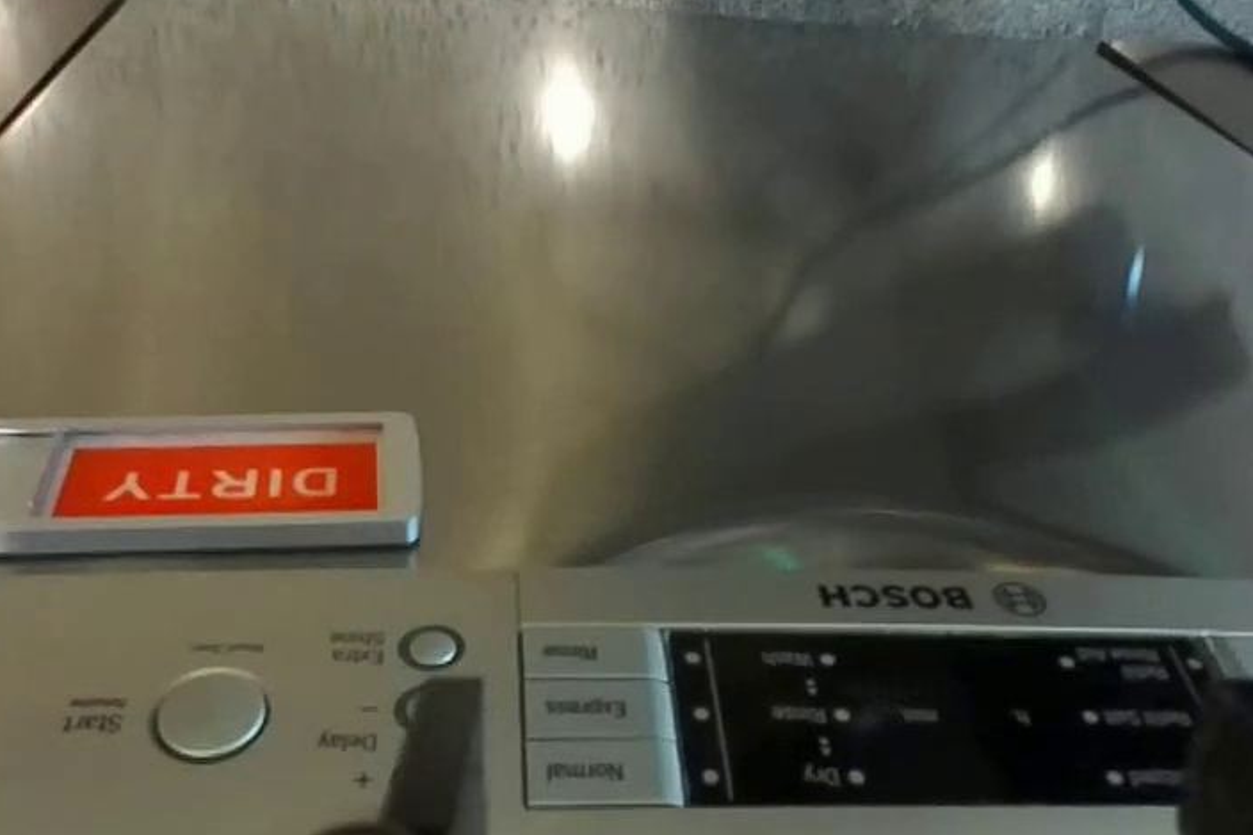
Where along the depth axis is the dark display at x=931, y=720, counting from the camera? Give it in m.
Around 0.258 m.
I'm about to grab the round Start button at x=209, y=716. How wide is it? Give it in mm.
My estimate is 21 mm.
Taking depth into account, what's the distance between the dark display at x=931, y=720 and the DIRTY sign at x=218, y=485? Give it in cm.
Around 17.2 cm.
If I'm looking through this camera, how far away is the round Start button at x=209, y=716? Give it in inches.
Somewhere near 9.6 in.
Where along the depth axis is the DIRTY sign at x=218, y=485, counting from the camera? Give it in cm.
Roughly 31.1 cm.
